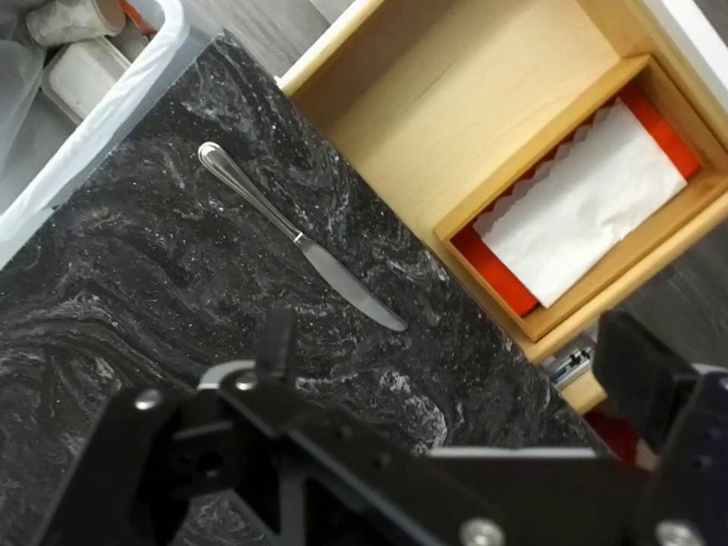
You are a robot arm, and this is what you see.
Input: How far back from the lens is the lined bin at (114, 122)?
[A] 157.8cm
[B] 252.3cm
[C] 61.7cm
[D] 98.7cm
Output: C
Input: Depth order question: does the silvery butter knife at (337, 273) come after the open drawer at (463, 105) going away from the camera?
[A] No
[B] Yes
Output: A
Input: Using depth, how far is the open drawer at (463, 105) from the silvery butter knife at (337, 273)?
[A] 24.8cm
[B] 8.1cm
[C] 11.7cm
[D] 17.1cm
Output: A
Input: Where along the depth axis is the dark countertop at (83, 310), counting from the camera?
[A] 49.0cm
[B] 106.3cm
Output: A
